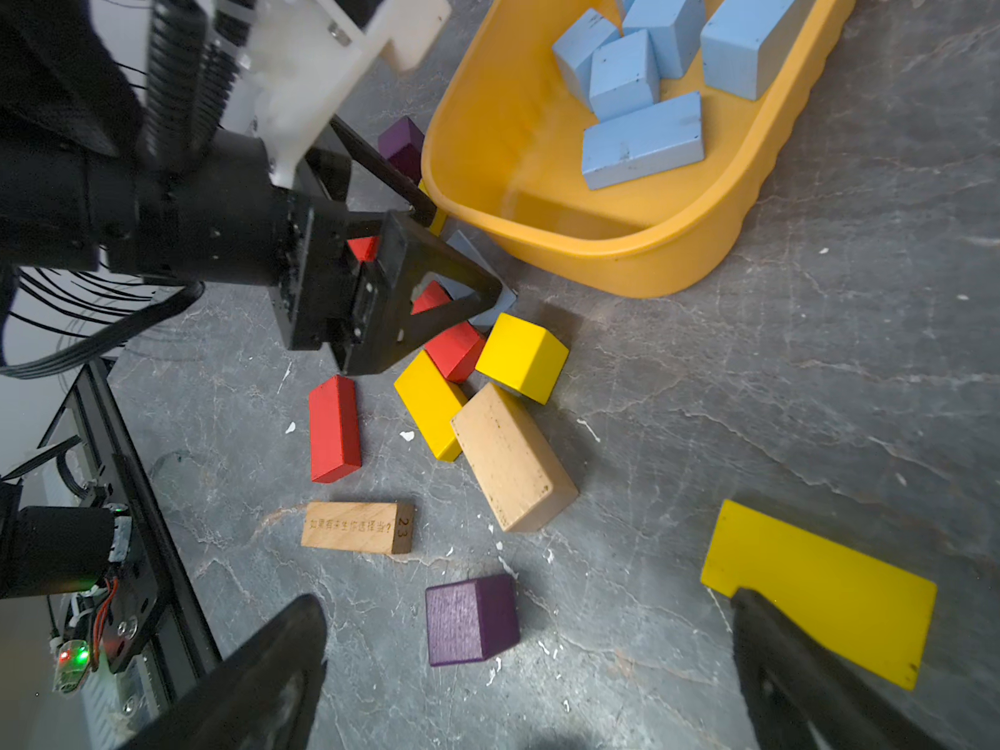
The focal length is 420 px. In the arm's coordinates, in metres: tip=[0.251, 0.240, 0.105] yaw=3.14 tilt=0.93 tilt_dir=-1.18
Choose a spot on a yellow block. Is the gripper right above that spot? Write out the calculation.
Yellow block: at (862, 605)
Going straight down, the gripper lands at: (633, 583)
Error right in the picture ≈ 0.074 m
Error up in the picture ≈ -0.002 m
Picture right, in the arm's axes = (cos(yaw), sin(yaw)) = (cos(3.14), sin(3.14)) = (-1.000, 0.002)
Picture up, in the arm's axes = (-sin(yaw), cos(yaw)) = (-0.002, -1.000)
Move = error right × picture right + error up × picture up = 0.074 × (-1.000, 0.002) + (-0.002) × (-0.002, -1.000) = (-0.074, 0.002) m
Goal = tip + move = (0.251, 0.240) + (-0.074, 0.002) = (0.177, 0.242) m
Distance to move = √((-0.074)² + 0.002²) = 0.074 m
Lined up (within 0.02 m)? 0.074 ≥ 0.02, so no
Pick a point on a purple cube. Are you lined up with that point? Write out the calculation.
Purple cube: at (470, 607)
Going straight down, the gripper lands at: (633, 583)
Error right in the picture ≈ -0.062 m
Error up in the picture ≈ -0.009 m
Picture right, in the arm's axes = (cos(yaw), sin(yaw)) = (cos(3.14), sin(3.14)) = (-1.000, 0.002)
Picture up, in the arm's axes = (-sin(yaw), cos(yaw)) = (-0.002, -1.000)
Move = error right × picture right + error up × picture up = -0.062 × (-1.000, 0.002) + (-0.009) × (-0.002, -1.000) = (0.062, 0.009) m
Goal = tip + move = (0.251, 0.240) + (0.062, 0.009) = (0.313, 0.249) m
Distance to move = √(0.062² + 0.009²) = 0.063 m
Lined up (within 0.02 m)? 0.063 ≥ 0.02, so no
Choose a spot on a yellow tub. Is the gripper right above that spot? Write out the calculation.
Yellow tub: at (662, 248)
Going straight down, the gripper lands at: (633, 583)
Error right in the picture ≈ 0.033 m
Error up in the picture ≈ 0.107 m
Picture right, in the arm's axes = (cos(yaw), sin(yaw)) = (cos(3.14), sin(3.14)) = (-1.000, 0.002)
Picture up, in the arm's axes = (-sin(yaw), cos(yaw)) = (-0.002, -1.000)
Move = error right × picture right + error up × picture up = 0.033 × (-1.000, 0.002) + 0.107 × (-0.002, -1.000) = (-0.033, -0.107) m
Goal = tip + move = (0.251, 0.240) + (-0.033, -0.107) = (0.218, 0.133) m
Distance to move = √((-0.033)² + (-0.107)²) = 0.112 m
Lined up (within 0.02 m)? 0.112 ≥ 0.02, so no
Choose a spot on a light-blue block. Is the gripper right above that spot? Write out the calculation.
Light-blue block: at (649, 142)
Going straight down, the gripper lands at: (633, 583)
Error right in the picture ≈ 0.030 m
Error up in the picture ≈ 0.190 m
Picture right, in the arm's axes = (cos(yaw), sin(yaw)) = (cos(3.14), sin(3.14)) = (-1.000, 0.002)
Picture up, in the arm's axes = (-sin(yaw), cos(yaw)) = (-0.002, -1.000)
Move = error right × picture right + error up × picture up = 0.030 × (-1.000, 0.002) + 0.190 × (-0.002, -1.000) = (-0.030, -0.190) m
Goal = tip + move = (0.251, 0.240) + (-0.030, -0.190) = (0.221, 0.050) m
Distance to move = √((-0.030)² + (-0.190)²) = 0.192 m
Lined up (within 0.02 m)? 0.192 ≥ 0.02, so no
